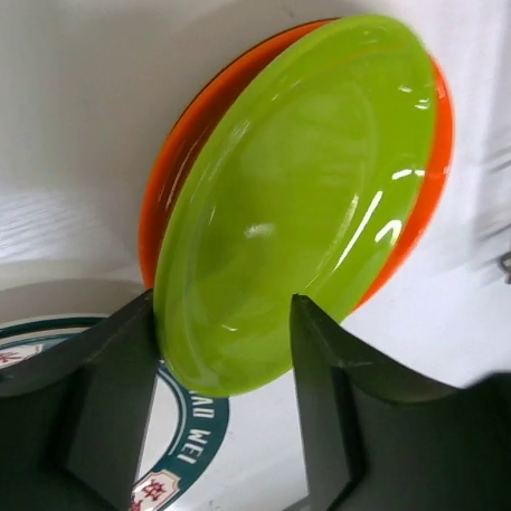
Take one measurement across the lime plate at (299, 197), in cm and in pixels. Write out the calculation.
Actual size ≈ 14.9 cm
Edge pixels: (189, 389), (398, 22)
Apparent size = √((398 - 189)² + (389 - 22)²) = 422 px
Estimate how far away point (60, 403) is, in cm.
6.6
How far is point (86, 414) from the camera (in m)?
0.077
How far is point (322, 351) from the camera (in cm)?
9.2
